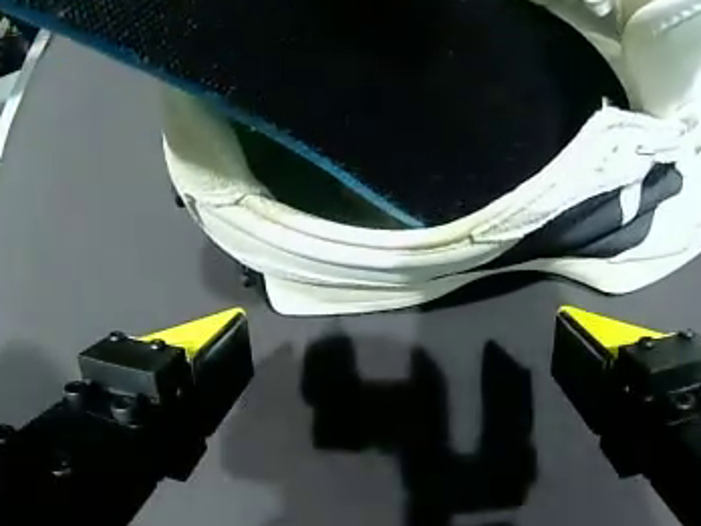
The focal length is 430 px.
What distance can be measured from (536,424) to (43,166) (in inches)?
13.43

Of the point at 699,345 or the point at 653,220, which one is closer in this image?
the point at 699,345

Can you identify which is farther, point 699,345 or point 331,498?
point 331,498

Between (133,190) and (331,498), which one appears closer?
(331,498)

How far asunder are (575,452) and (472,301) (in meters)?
0.088

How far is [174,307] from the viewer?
207 millimetres

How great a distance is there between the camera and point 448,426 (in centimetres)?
17.4

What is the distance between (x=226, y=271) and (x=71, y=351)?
0.380ft

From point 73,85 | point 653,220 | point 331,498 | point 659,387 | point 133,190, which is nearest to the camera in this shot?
point 659,387

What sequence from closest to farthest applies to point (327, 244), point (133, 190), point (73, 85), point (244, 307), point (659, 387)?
point (659, 387), point (327, 244), point (244, 307), point (133, 190), point (73, 85)

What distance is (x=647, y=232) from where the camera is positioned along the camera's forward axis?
0.137 meters

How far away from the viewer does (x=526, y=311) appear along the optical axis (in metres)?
0.180

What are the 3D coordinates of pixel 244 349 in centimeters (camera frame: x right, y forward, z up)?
(-3.0, 11.8, -2.5)

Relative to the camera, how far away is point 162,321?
0.206m

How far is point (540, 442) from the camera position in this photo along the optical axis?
0.542ft

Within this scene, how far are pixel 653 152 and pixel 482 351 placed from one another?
0.113 metres

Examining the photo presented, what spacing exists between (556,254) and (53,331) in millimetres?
271

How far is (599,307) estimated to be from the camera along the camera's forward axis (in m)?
0.174

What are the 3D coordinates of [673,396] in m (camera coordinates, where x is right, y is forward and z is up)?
(0.061, 0.064, -0.031)

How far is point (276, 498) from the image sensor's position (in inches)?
6.96

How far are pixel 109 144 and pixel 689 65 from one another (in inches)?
11.67

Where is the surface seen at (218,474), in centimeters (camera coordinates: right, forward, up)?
(-6.5, 18.3, -10.5)

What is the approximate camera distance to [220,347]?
10.0 cm
